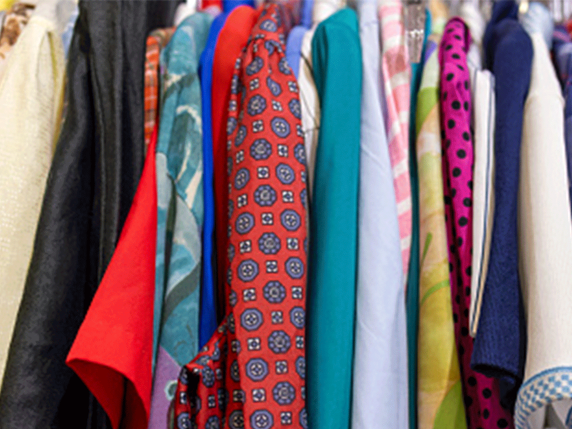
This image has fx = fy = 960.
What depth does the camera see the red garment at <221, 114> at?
100.4 cm

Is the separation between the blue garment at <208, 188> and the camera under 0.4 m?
Nope

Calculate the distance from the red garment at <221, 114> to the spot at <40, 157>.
18.6 cm

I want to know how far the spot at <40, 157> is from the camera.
97.1 cm

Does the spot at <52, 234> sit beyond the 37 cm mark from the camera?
Yep

